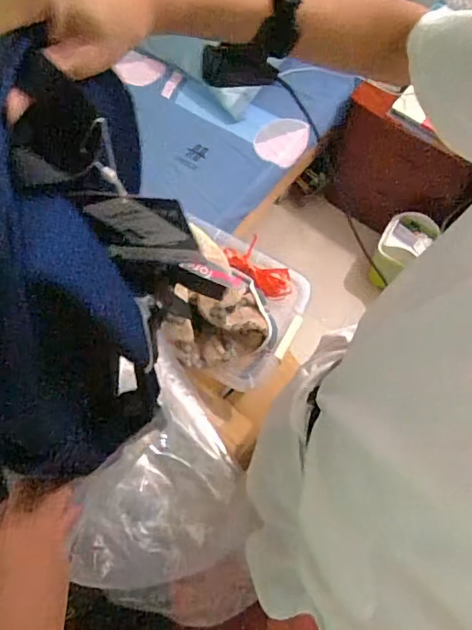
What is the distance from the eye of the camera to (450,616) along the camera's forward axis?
0.253 meters

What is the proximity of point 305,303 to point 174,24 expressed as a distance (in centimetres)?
59.8

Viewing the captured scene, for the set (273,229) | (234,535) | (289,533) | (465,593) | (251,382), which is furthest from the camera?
(273,229)

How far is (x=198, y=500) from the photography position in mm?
671

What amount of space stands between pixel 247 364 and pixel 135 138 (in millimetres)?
883

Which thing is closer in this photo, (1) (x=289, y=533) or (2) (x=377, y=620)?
(2) (x=377, y=620)

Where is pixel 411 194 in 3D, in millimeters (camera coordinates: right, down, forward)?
(693, -477, 1886)

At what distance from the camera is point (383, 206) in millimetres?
1924

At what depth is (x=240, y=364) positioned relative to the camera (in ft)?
2.788

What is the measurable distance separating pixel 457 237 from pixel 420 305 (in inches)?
2.39

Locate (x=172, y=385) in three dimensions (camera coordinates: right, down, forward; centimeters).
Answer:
(-9.1, 10.0, 76.6)

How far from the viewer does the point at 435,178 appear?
183.0cm

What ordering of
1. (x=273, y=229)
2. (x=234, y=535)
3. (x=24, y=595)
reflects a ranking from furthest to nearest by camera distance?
(x=273, y=229) > (x=234, y=535) > (x=24, y=595)

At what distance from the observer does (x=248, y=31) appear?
0.375 meters

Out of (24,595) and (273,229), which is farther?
(273,229)

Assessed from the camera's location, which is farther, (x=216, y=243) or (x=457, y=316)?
(x=216, y=243)

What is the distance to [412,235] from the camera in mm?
1600

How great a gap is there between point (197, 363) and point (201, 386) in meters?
0.134

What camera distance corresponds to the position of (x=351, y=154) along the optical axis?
1756 millimetres

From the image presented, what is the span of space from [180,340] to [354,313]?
110.3cm

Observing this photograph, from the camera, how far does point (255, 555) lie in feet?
1.900

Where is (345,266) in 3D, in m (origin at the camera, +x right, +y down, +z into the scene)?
(0.440, -0.197, 1.949)

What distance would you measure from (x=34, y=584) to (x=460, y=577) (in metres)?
0.302
